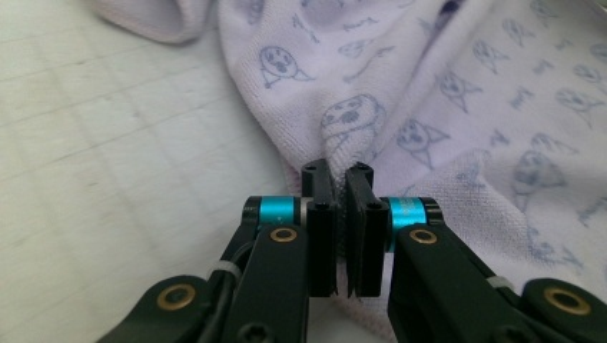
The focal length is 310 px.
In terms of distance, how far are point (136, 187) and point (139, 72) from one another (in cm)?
6.2

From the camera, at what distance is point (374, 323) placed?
0.084m

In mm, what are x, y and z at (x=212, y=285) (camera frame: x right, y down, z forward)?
(-17, 21, 58)

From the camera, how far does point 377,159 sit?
0.398 ft

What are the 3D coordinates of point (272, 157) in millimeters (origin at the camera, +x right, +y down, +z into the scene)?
(-12, -5, 118)

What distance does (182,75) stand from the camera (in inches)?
5.68

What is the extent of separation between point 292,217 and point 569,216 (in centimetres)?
13.6

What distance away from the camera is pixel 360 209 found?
76 mm

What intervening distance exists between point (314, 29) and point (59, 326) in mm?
164

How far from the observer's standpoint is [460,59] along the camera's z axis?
0.604ft

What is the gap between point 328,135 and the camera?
10.3 centimetres

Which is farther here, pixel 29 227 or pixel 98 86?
pixel 98 86

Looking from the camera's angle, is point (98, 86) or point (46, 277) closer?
point (46, 277)

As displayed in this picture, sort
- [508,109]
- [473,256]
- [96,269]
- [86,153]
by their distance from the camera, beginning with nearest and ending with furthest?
[473,256]
[96,269]
[86,153]
[508,109]

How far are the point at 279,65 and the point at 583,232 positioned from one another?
6.01 inches

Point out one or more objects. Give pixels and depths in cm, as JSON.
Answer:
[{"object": "towel", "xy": [443, 107], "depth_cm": 15.8}]

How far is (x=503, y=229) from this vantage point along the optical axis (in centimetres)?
10.8

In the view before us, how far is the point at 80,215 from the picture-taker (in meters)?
0.099
